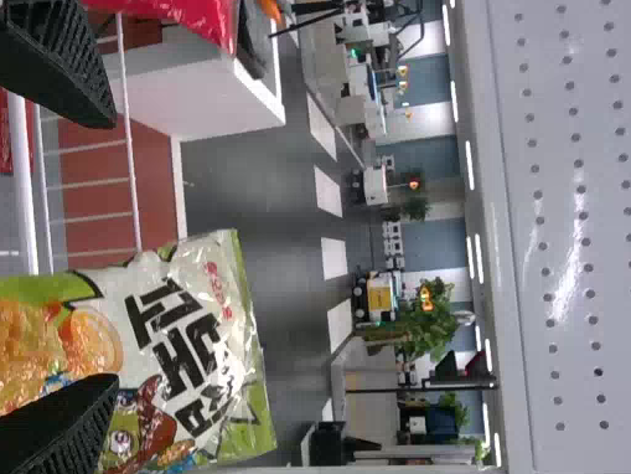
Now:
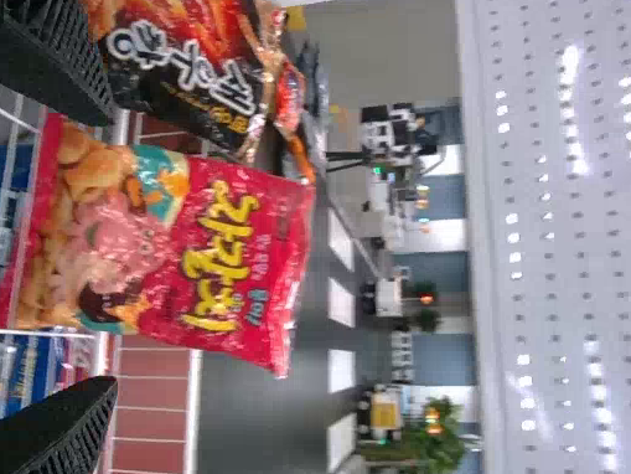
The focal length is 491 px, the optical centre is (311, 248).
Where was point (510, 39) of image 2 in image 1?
out of view
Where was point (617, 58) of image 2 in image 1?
out of view
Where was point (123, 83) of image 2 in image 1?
out of view
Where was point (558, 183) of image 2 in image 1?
out of view
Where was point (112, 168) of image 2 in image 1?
out of view
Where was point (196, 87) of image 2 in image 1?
out of view
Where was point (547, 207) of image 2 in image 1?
out of view
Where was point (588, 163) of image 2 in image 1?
out of view
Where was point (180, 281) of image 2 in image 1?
out of view
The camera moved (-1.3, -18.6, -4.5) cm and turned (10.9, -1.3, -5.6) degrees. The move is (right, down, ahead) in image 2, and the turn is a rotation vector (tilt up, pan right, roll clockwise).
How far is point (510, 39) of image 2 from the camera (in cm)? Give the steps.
Match in image 1: out of view, so can't triangulate
Estimated depth ≈ 42.4 cm
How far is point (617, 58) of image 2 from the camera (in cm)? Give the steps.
Match in image 1: out of view, so can't triangulate
Estimated depth ≈ 39.9 cm
